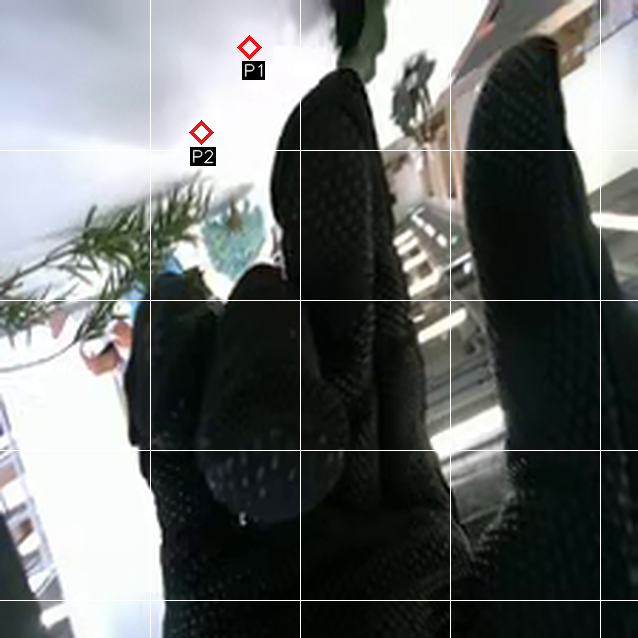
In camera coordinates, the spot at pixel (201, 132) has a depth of 119 mm.
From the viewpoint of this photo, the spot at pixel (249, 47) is 94 mm away.
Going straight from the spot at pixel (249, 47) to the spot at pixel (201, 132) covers 35 mm.
